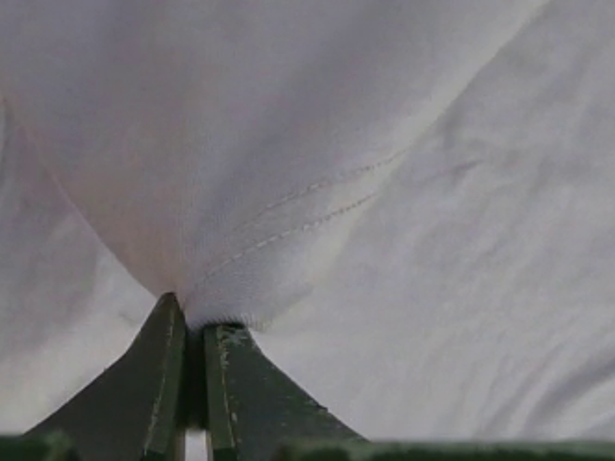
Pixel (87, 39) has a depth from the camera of 9 inches.
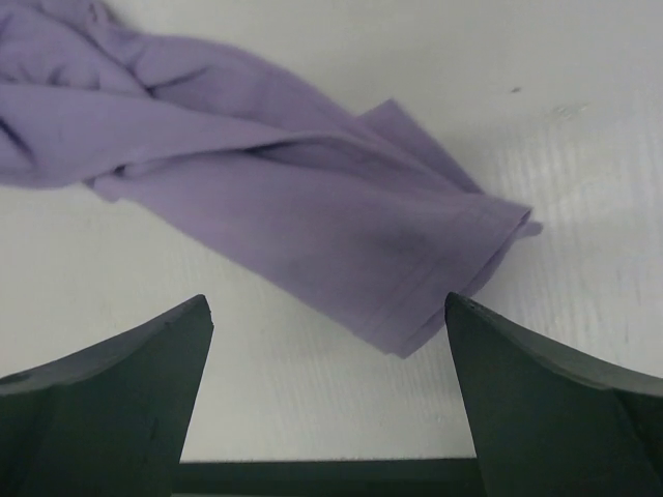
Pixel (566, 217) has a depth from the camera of 7 inches.
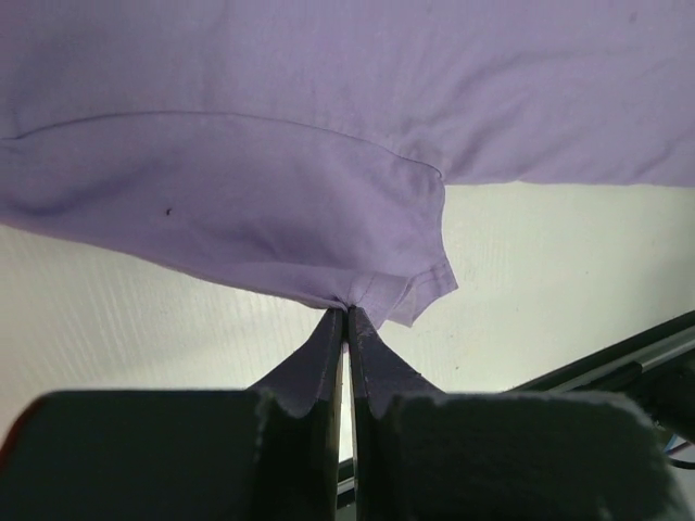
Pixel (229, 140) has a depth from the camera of 8 inches.
